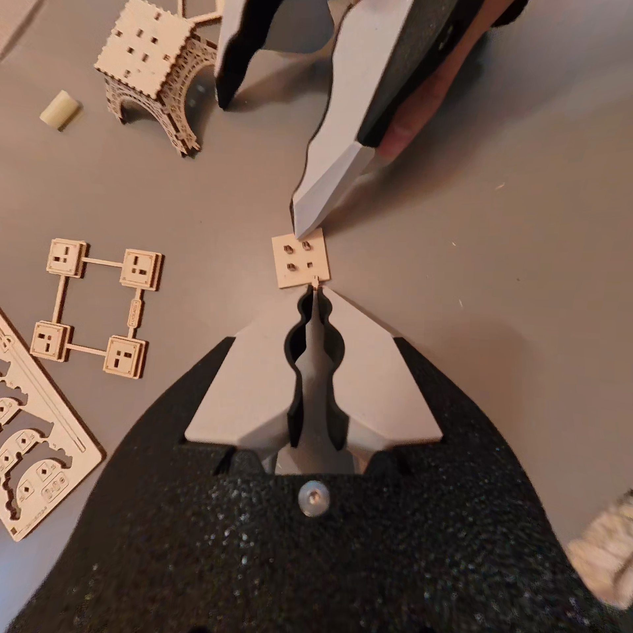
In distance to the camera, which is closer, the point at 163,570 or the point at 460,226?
the point at 163,570

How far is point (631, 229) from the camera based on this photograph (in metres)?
0.138

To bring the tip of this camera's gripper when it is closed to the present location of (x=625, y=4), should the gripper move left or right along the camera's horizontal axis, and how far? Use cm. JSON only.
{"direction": "right", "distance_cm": 16.5}

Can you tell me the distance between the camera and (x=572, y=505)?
0.448ft

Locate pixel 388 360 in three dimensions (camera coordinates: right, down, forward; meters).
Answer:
(0.023, 0.015, 0.087)

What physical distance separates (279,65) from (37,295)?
0.230 meters

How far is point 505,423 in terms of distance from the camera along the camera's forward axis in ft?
0.469

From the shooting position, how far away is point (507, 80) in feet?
0.491

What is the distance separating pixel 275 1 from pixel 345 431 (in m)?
0.188

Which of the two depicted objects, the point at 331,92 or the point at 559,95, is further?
the point at 559,95

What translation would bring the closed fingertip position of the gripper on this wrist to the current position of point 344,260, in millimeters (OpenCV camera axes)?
(17, -19, 7)

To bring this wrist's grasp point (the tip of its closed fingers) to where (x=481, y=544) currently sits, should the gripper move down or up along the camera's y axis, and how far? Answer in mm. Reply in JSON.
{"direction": "down", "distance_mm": 53}

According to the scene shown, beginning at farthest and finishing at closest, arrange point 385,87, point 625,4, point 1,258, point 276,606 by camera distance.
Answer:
point 1,258 → point 625,4 → point 385,87 → point 276,606

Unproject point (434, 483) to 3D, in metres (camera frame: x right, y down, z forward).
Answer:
(0.025, 0.035, 0.056)

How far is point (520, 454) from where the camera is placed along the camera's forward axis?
141mm

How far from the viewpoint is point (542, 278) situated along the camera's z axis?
143mm

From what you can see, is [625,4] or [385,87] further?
[625,4]

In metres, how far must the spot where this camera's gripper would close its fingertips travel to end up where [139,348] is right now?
0.121

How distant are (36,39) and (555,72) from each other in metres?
0.354

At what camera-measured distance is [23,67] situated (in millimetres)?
201

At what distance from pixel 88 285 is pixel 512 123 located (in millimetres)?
284

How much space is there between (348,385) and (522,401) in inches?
4.80

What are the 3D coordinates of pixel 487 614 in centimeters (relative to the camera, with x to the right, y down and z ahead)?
(2.4, 4.3, 3.8)

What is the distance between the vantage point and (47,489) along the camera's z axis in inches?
7.04

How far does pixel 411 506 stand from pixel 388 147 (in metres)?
0.141

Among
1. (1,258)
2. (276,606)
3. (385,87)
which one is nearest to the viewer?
(276,606)

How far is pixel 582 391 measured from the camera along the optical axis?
13.8 cm
